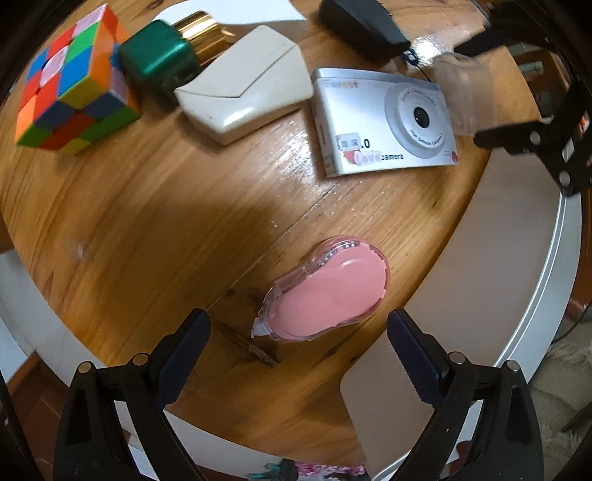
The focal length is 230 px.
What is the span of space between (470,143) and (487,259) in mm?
105

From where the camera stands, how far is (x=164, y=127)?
0.302 ft

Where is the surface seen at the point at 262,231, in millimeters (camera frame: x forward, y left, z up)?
(117, 18, 8)

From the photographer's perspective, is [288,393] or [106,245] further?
[288,393]

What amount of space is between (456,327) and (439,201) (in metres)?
0.09

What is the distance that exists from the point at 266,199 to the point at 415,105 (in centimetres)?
10.5

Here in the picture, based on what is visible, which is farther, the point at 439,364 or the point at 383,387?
the point at 383,387

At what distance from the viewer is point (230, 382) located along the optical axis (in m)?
0.13

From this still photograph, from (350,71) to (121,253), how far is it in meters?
0.16

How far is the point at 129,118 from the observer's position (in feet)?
0.26

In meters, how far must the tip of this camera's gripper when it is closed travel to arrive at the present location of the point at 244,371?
0.06

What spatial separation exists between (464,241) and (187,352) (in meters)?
0.18

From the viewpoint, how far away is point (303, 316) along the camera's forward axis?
115 millimetres

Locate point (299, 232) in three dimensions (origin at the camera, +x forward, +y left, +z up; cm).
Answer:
(12.1, -0.2, 0.8)

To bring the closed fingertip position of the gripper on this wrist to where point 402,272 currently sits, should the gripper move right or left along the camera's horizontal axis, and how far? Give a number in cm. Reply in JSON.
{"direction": "right", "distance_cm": 7.3}

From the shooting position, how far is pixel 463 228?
138mm

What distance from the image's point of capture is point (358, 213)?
5.00 inches

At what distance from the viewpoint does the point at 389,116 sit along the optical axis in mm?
103

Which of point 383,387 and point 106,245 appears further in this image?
point 383,387

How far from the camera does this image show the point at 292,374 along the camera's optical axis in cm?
14.3

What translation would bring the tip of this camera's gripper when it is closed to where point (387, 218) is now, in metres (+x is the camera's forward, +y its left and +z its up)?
(0.002, -0.056, 0.053)

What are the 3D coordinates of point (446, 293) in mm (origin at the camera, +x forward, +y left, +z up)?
(128, -101, -31)

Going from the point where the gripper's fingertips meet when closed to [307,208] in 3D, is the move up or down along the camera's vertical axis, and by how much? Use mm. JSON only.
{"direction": "up", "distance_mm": 55}

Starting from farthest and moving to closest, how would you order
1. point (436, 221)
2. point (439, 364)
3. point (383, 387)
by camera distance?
1. point (436, 221)
2. point (383, 387)
3. point (439, 364)

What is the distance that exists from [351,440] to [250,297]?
8.56 inches

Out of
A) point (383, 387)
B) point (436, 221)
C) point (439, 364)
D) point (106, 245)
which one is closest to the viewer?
point (439, 364)

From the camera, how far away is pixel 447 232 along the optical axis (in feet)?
0.48
